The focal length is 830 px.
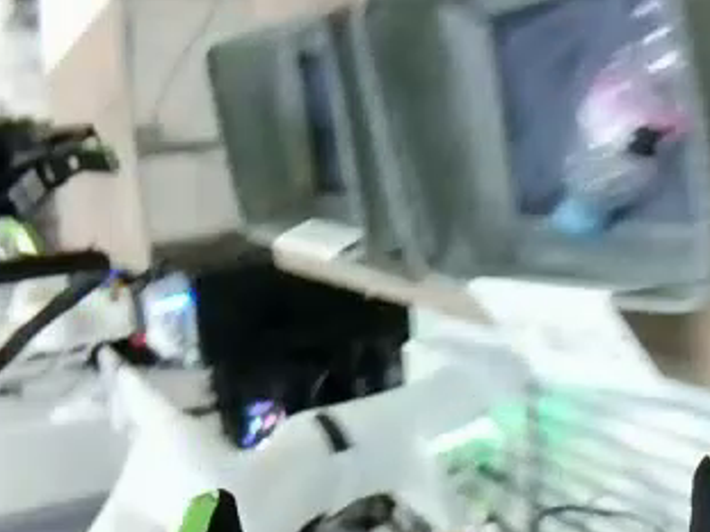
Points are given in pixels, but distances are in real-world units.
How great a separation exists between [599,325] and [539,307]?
5.0 cm

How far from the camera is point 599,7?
520mm

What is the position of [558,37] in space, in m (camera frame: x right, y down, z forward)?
(0.140, -0.162, 0.558)

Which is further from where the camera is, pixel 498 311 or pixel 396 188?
pixel 396 188

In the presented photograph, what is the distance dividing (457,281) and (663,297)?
185mm

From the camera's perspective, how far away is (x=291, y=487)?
33.93 inches

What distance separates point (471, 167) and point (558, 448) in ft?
1.21

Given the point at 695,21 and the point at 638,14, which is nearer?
the point at 695,21

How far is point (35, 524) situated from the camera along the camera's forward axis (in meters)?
4.94

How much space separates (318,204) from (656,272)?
0.52 meters

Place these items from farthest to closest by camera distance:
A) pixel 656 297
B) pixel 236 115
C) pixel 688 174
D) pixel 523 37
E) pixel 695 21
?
pixel 236 115
pixel 523 37
pixel 688 174
pixel 656 297
pixel 695 21

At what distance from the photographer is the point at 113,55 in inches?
72.91

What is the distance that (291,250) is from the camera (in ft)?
2.81

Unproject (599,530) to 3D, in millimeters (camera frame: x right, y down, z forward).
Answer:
(251, 275, 808)

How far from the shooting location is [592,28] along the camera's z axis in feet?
1.73

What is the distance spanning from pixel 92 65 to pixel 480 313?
160.6cm

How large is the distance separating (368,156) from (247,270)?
4.408ft

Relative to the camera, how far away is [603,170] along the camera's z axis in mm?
491

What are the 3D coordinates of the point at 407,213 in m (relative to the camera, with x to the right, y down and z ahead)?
(0.039, -0.039, 0.618)

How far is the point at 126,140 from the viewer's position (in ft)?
6.17

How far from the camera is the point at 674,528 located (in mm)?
717

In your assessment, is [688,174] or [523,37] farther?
[523,37]

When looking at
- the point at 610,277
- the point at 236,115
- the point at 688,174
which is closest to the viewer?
the point at 688,174
